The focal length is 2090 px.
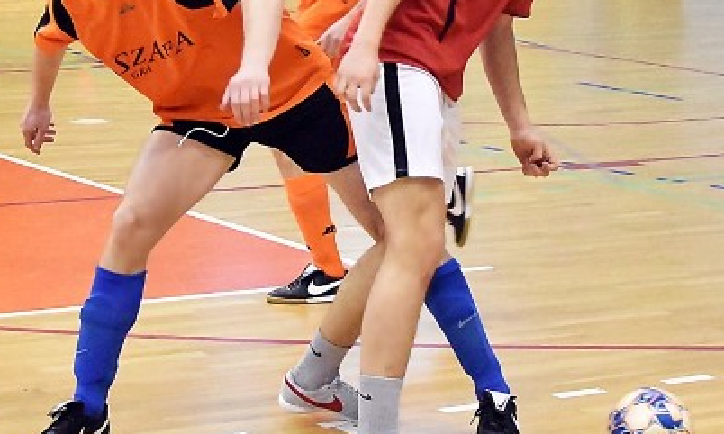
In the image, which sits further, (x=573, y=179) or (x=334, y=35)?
(x=573, y=179)

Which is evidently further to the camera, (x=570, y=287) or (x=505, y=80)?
(x=570, y=287)

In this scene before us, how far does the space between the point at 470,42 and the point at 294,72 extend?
0.53 meters

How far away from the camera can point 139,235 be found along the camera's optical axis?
15.1 feet

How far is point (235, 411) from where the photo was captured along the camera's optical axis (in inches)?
199

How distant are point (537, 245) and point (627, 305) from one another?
0.94 metres

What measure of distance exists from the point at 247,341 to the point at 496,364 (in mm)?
1175

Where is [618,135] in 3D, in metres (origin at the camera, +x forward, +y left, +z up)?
(9.61, -1.18, 0.37)

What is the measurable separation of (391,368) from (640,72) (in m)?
7.90

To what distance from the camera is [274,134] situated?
4778 millimetres

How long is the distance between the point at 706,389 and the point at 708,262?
163 cm

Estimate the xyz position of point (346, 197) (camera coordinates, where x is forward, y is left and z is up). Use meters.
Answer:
(4.89, 0.04, 0.05)

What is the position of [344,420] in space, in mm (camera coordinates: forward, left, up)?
(4956, 40, -479)

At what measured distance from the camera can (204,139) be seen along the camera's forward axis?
15.4 ft

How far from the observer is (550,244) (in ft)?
23.4

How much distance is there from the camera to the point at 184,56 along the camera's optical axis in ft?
15.1

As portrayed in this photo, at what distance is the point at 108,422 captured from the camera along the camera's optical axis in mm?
4760

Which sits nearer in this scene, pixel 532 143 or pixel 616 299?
pixel 532 143

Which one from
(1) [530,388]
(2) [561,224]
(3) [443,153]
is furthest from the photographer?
(2) [561,224]

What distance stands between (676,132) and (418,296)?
5.54 metres

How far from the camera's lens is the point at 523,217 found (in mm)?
7625

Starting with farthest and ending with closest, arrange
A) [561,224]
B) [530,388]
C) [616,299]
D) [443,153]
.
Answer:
[561,224]
[616,299]
[530,388]
[443,153]

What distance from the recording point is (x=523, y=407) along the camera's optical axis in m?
5.08
